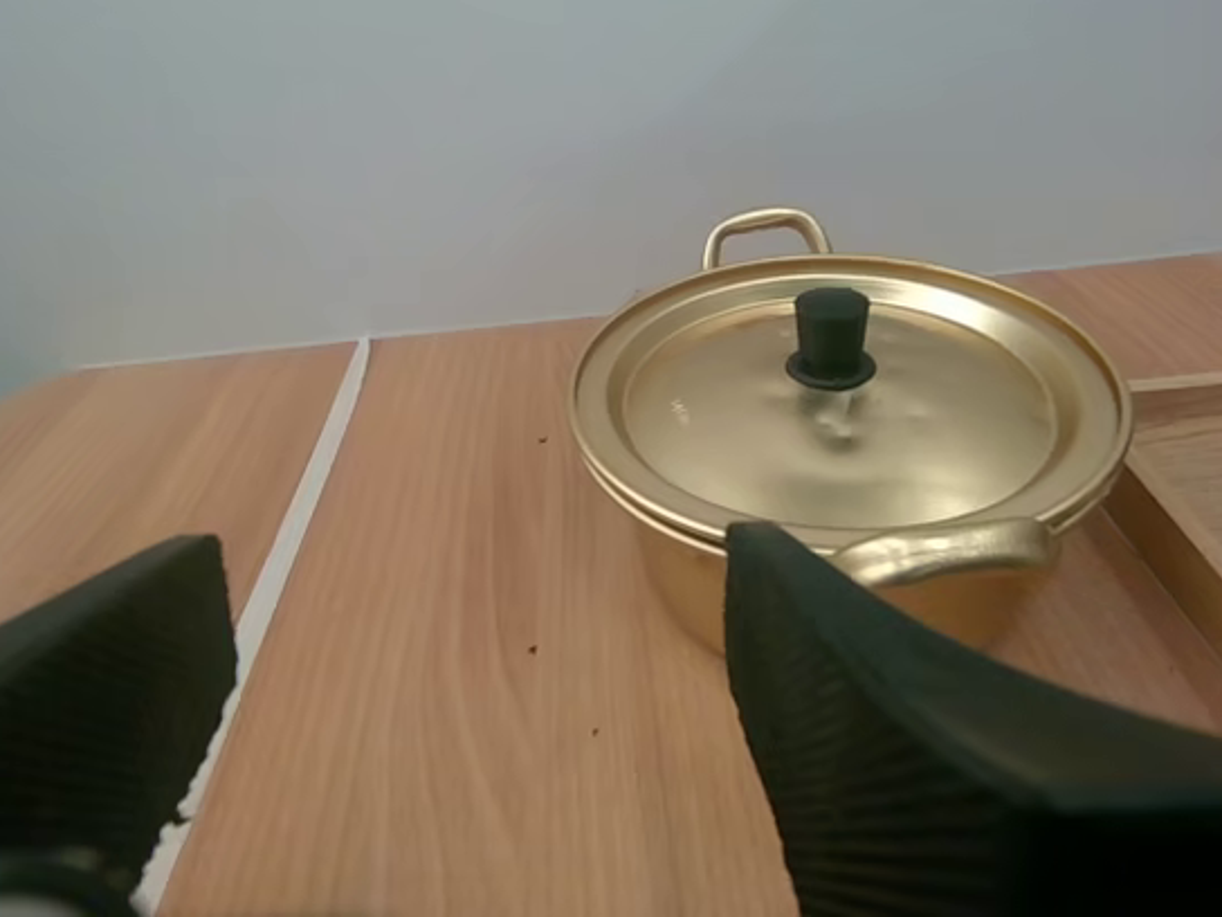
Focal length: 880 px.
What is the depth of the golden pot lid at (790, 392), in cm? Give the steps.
Real size ≈ 16.9 cm
Opposite edges: (607, 326), (1093, 502)
Apparent size = √((1093 − 607)² + (502 − 326)²) = 517 px
Depth = focal length × real size ÷ apparent size = 880 × 16.9 ÷ 517 = 28.8 cm
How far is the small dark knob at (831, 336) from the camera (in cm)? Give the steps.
Real size ≈ 3.2 cm
Opposite edges: (831, 288), (831, 389)
Apparent size = 389 − 288 = 101 px
Depth = focal length × real size ÷ apparent size = 880 × 3.2 ÷ 101 = 27.9 cm
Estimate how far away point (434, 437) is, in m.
0.414
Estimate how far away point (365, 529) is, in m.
0.361
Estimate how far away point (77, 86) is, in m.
0.431
